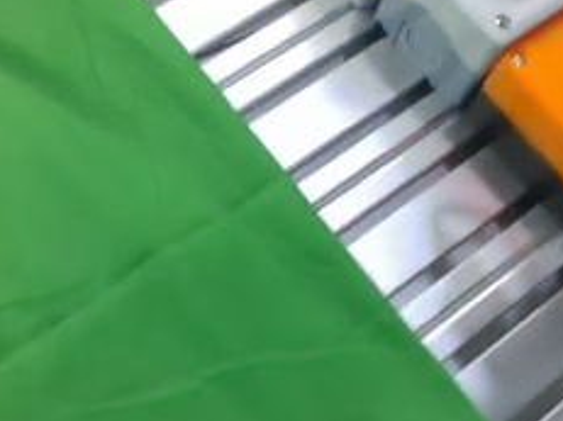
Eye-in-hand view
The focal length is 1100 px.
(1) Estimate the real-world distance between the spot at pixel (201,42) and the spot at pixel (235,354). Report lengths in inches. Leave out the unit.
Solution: 6.4
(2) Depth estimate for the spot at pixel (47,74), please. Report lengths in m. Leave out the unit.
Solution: 0.537
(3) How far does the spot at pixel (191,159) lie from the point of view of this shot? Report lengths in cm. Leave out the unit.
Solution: 53.5
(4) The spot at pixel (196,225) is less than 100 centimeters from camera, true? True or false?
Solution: True
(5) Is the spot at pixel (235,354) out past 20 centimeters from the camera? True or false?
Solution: True
